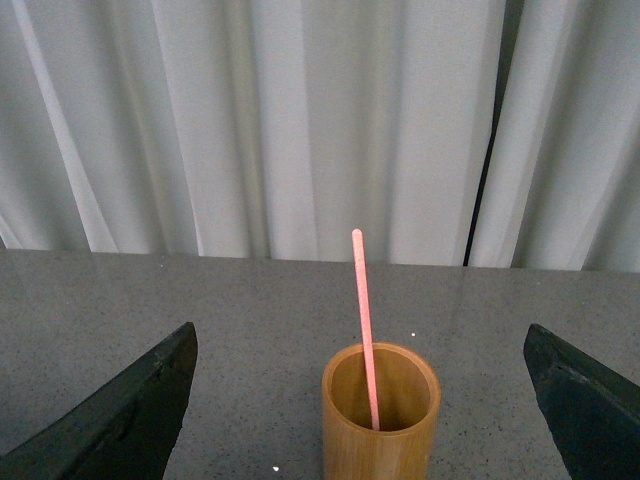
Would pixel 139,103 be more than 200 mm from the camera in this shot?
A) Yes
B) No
A
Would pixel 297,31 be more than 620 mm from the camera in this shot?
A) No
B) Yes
A
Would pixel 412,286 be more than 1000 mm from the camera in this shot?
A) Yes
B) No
B
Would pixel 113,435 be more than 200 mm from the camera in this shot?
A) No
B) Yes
A
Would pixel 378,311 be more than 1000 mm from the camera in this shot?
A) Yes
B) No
B
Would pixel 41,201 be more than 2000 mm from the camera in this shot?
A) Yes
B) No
B
